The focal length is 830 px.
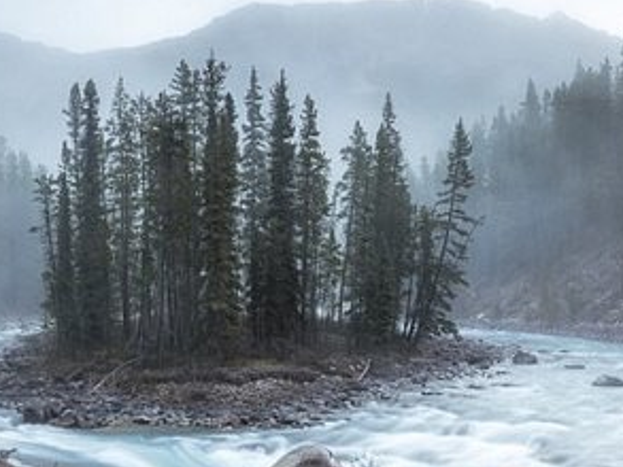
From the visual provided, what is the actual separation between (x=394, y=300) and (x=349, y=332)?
3.74 meters

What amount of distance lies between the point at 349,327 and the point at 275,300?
899 centimetres

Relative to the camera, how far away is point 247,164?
55242 mm

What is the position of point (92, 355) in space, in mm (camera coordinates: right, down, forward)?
(-12902, 7221, 47669)

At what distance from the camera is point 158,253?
47.7 meters

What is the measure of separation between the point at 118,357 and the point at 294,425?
56.1ft

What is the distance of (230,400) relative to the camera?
36504 mm

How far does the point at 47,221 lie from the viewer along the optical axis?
188ft

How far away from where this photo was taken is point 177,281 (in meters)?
46.6

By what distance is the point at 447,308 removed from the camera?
64.7 m

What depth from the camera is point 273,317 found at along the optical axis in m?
49.9

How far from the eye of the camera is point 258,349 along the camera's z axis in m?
47.3

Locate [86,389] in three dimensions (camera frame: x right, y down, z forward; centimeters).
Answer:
(-1108, 768, 3955)

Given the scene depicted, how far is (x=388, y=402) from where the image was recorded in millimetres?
39009

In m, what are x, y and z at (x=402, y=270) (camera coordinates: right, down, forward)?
(6.44, 2.90, 60.65)
